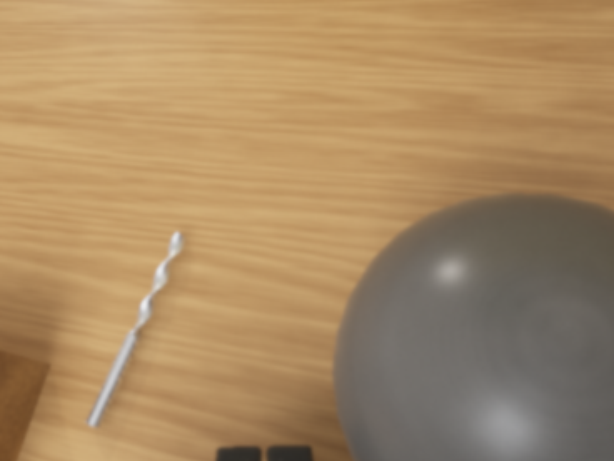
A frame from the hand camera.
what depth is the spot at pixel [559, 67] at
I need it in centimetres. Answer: The camera is 16.5 cm from the spot at pixel [559, 67].
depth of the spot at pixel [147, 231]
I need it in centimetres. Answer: It's roughly 16.6 cm from the lens.
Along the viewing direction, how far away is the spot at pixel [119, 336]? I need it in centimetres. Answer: Roughly 15.4 cm.
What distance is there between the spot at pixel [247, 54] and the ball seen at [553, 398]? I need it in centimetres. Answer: Somewhere around 15.0 cm.
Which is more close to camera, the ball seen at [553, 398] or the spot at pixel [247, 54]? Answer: The ball seen at [553, 398], by the look of it.
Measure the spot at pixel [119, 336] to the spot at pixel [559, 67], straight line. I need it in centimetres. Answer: approx 14.9 cm
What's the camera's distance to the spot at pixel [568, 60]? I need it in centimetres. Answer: It's about 16.5 cm away.
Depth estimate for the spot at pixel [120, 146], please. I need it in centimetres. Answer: Its depth is about 18.0 cm.
